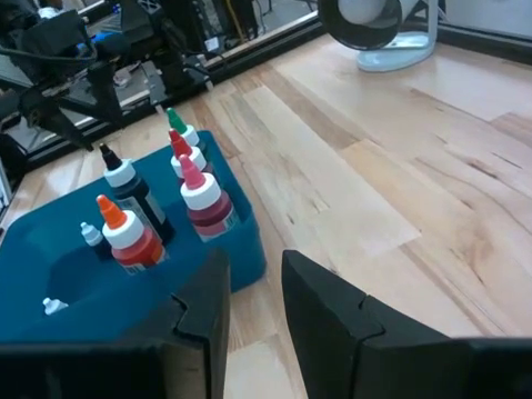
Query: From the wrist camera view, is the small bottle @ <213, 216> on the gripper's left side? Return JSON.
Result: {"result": true}
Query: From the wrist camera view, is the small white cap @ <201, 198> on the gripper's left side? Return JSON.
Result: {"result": true}
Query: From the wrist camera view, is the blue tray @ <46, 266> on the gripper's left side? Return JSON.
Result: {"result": true}
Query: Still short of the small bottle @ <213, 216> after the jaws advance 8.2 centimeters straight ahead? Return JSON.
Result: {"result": true}
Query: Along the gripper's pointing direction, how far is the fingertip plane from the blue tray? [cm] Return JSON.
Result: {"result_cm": 26.4}
